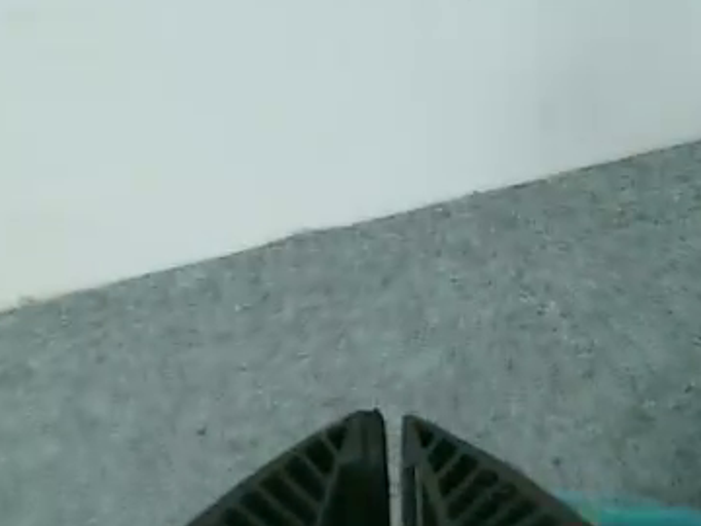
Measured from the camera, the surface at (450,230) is 508 mm away.
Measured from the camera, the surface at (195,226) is 531 mm away.
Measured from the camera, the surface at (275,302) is 507 mm away.
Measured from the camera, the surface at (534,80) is 471 mm away.
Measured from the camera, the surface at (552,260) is 473 mm away.
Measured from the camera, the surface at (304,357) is 474 mm away.
